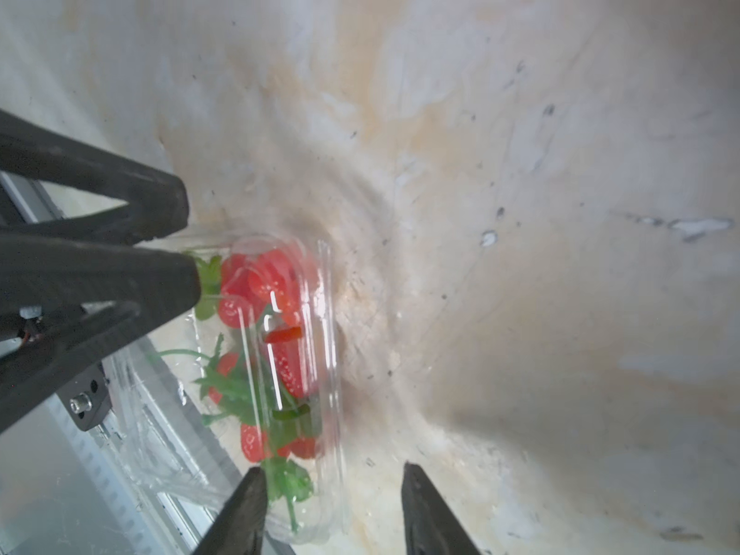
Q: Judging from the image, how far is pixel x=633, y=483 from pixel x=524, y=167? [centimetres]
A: Straight line: 8.3 centimetres.
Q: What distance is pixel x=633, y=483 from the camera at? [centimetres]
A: It's roughly 8.9 centimetres from the lens.
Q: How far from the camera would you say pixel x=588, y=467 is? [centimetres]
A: Roughly 9.2 centimetres.
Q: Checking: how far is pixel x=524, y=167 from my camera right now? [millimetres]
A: Somewhere near 84 millimetres.
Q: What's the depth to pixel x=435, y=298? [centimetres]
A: 9.7 centimetres, roughly.
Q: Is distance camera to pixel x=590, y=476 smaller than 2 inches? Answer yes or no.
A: No
